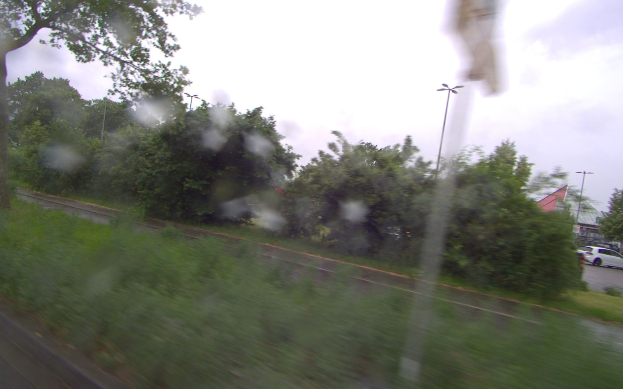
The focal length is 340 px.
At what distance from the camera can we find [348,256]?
10586mm

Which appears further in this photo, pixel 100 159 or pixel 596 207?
pixel 100 159

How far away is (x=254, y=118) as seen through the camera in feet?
43.0

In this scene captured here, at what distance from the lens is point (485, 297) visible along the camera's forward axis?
26.3 ft

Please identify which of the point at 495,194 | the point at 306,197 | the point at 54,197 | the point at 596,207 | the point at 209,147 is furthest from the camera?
the point at 54,197

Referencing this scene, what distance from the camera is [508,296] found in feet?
26.1

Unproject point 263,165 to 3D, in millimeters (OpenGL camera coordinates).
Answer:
(-1893, 1110, -13611)

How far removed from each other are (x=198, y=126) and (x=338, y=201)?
6136mm

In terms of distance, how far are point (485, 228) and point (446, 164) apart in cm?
263

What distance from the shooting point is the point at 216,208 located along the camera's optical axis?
13.7 metres

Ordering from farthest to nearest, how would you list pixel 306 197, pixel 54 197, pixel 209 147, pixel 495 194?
1. pixel 54 197
2. pixel 306 197
3. pixel 209 147
4. pixel 495 194

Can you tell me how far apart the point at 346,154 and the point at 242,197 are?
16.6 feet

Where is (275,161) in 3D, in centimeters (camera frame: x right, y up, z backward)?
(-170, 150, -1616)

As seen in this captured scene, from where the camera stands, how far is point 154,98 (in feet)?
41.0

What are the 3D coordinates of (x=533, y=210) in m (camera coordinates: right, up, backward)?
(5.50, -0.39, -8.48)

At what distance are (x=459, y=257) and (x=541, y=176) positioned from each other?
2.90 metres

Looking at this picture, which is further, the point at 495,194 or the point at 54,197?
the point at 54,197

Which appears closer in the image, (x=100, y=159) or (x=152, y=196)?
(x=152, y=196)

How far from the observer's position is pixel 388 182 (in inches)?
416

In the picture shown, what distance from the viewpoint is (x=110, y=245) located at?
618cm

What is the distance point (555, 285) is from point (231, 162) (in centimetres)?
1130

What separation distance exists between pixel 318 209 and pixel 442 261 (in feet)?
32.3

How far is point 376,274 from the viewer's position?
8.93 metres
